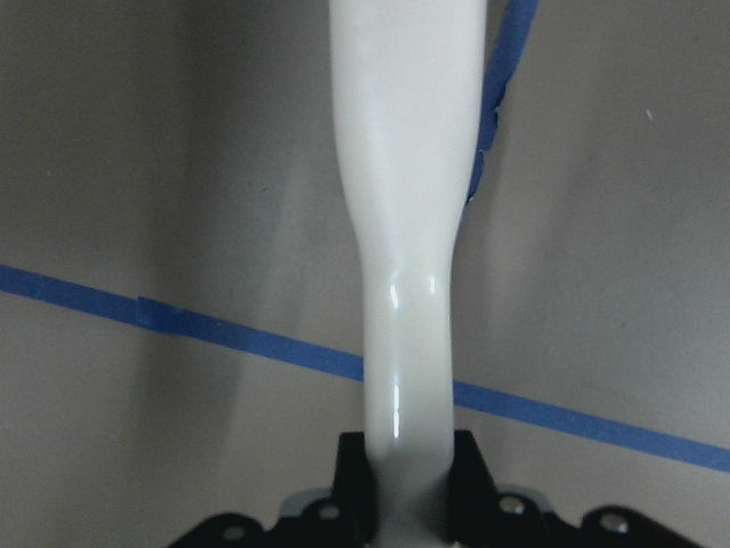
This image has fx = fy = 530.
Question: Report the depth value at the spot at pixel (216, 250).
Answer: 19.2 cm

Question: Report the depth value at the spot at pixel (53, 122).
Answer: 18.0 cm

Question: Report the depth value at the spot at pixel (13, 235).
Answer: 18.8 cm

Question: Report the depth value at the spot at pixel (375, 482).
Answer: 13.3 cm

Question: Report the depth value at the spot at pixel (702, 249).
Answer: 19.8 cm

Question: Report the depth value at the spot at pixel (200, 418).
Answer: 20.6 cm

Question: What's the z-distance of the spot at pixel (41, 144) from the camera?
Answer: 18.2 cm

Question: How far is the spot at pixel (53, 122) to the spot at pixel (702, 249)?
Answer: 23.8 cm

